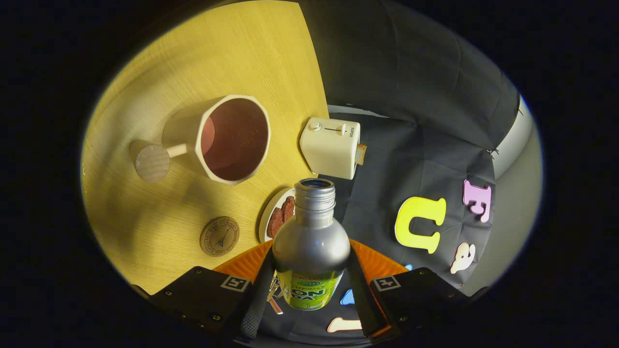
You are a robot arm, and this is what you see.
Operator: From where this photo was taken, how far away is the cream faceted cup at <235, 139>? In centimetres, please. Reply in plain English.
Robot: Looking through the camera, the cream faceted cup at <235, 139> is about 15.4 centimetres away.
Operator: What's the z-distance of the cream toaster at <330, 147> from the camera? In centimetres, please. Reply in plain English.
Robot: The camera sees the cream toaster at <330, 147> at a depth of 41.0 centimetres.
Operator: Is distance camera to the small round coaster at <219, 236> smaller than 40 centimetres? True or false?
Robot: true
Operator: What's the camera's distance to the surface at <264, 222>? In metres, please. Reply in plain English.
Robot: Seen from the camera, the surface at <264, 222> lies at a depth of 0.325 metres.
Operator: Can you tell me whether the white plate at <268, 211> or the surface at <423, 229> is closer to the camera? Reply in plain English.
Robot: Of the surface at <423, 229> and the white plate at <268, 211>, the one nearer the lens is the white plate at <268, 211>.
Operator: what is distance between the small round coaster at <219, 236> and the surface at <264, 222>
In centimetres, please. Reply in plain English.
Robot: The estimated distance from the surface at <264, 222> to the small round coaster at <219, 236> is 11.9 centimetres.
